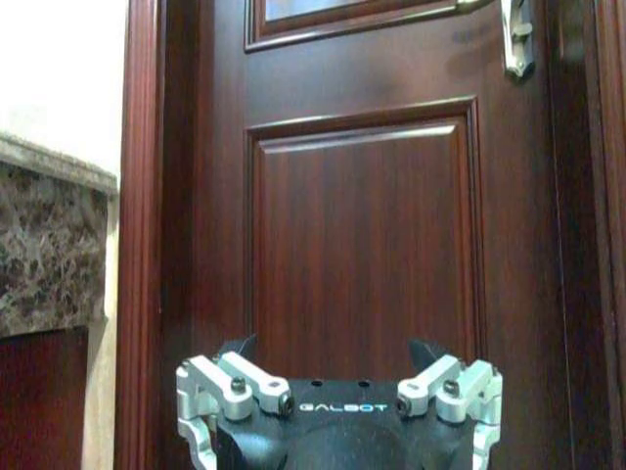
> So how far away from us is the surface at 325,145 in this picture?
24.8 inches.
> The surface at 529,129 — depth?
21.5 inches.
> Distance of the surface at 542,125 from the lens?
21.3 inches.
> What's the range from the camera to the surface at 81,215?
21.2 inches.
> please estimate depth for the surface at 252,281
25.3 inches.
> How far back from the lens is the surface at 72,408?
22.3 inches.
